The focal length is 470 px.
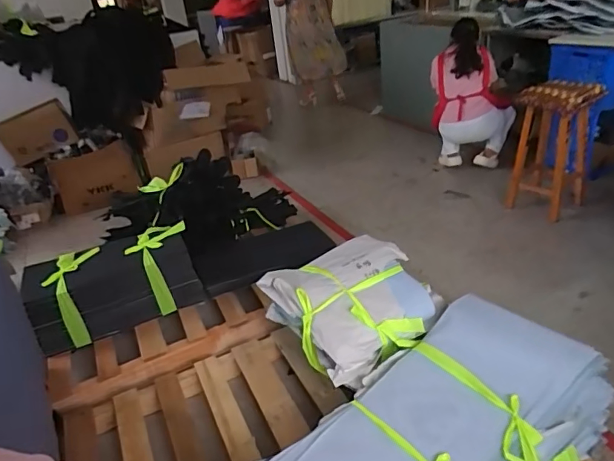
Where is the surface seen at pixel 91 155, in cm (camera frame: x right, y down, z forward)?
(-122.6, -42.7, 268.5)

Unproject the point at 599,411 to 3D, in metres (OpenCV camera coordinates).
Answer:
(0.686, 0.426, 1.112)

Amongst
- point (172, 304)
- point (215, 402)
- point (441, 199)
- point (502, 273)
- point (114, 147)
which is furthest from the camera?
point (114, 147)

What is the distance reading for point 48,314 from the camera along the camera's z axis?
160.0cm

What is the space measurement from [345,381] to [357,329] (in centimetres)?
14.7

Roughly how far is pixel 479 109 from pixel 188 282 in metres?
1.874

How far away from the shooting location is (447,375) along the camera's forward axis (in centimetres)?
117.5

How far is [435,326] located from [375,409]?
0.320 meters

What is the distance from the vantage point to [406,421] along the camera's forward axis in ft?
3.682

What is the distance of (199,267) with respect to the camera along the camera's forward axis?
1.925 meters

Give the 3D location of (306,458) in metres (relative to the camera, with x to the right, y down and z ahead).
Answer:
(-0.001, 0.514, 1.062)

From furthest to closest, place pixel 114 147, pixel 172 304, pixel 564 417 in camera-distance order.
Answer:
pixel 114 147
pixel 172 304
pixel 564 417

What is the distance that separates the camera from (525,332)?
48.62 inches

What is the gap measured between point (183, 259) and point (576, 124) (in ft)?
6.607

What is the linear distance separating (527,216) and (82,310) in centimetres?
201.5

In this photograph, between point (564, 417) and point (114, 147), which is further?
point (114, 147)

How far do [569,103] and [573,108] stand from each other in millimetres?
28

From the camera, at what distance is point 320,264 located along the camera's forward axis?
5.059ft

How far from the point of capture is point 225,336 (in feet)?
5.545

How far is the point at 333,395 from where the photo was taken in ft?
4.462

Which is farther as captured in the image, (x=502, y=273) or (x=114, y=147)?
(x=114, y=147)

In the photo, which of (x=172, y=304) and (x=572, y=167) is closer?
(x=172, y=304)

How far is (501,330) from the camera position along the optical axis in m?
1.268
